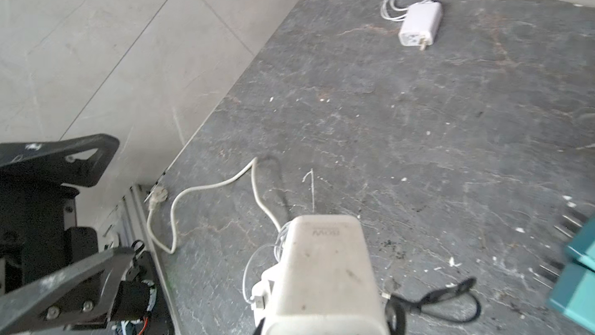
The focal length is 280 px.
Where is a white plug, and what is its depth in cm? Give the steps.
Location: (424, 13)
Edge pixels: (404, 18), (437, 29)
Apparent size = √((437 - 404)² + (29 - 18)²) = 35 px
Physical size ≈ 5.5 cm
Distance from the camera = focal length · physical size / apparent size = 280 · 5.5 / 35 = 44.0 cm
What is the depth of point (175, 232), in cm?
55.5
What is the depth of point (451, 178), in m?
0.349
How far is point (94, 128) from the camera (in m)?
0.624
